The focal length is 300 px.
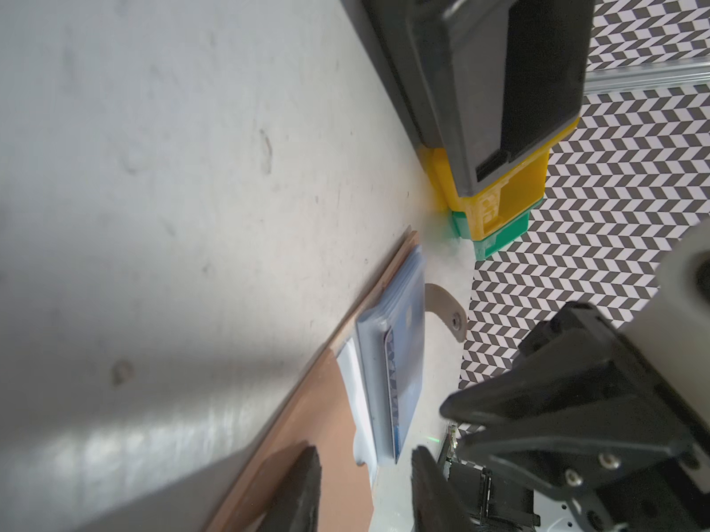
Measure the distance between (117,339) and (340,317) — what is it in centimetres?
7.5

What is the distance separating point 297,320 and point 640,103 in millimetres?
898

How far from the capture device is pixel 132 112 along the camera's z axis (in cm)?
4.2

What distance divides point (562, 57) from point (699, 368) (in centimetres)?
15.4

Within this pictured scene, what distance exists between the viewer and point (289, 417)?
0.273 ft

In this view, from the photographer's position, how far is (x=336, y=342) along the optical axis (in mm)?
107

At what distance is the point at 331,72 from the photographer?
0.088 m

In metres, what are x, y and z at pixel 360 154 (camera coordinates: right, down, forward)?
(0.002, -0.038, 0.113)

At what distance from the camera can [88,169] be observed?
38mm

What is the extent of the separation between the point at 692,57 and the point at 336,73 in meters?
0.890

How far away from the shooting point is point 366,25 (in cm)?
10.5

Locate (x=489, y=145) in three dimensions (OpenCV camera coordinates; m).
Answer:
(0.065, -0.055, 0.151)

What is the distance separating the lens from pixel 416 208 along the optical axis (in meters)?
0.204

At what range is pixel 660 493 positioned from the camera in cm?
12.6

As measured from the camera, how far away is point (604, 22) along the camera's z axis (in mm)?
603

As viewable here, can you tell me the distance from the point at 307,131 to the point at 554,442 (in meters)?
0.144

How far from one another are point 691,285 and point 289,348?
146mm

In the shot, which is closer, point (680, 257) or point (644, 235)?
point (680, 257)

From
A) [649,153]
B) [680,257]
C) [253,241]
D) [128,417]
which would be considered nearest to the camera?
[128,417]

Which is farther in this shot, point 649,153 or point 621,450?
point 649,153

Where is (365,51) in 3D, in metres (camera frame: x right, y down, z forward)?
(0.004, -0.069, 0.106)

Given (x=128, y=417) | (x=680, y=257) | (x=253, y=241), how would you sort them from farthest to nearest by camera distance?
(x=680, y=257) > (x=253, y=241) > (x=128, y=417)

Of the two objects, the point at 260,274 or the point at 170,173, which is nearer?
the point at 170,173
